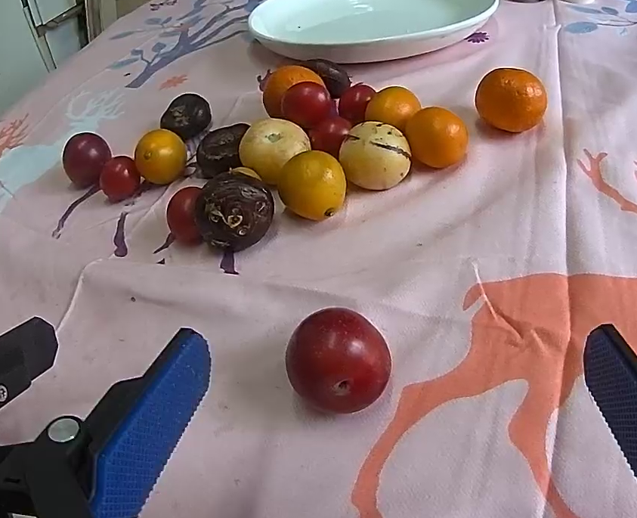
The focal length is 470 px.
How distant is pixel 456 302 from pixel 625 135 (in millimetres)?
171

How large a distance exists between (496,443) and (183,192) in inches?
8.00

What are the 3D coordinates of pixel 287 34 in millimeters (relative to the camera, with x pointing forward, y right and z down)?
(447, -39, -231)

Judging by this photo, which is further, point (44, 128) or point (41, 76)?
point (41, 76)

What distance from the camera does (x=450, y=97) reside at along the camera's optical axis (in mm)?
315

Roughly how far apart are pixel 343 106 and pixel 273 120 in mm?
54

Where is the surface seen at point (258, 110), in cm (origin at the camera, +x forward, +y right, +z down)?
(34.7, -4.9, -11.3)

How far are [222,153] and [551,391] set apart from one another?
228mm

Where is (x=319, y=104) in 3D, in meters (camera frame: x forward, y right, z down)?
(0.273, -0.001, -0.093)

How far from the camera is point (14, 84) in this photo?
1.20 metres

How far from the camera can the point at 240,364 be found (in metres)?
0.20

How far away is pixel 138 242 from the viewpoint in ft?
0.90

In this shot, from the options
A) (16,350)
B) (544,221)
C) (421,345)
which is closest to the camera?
(16,350)

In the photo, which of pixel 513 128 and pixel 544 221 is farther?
pixel 513 128

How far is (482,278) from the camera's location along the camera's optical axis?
20.1 centimetres

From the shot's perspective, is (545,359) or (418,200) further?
(418,200)

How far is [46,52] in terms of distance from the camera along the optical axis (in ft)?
4.23

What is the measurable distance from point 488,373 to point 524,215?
93mm

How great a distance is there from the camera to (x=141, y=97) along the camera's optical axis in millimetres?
419

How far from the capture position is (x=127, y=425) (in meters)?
0.08

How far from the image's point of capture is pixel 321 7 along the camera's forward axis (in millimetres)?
484

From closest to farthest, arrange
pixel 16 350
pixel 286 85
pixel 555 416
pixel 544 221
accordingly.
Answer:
pixel 16 350 < pixel 555 416 < pixel 544 221 < pixel 286 85

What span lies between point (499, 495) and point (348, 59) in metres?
0.33
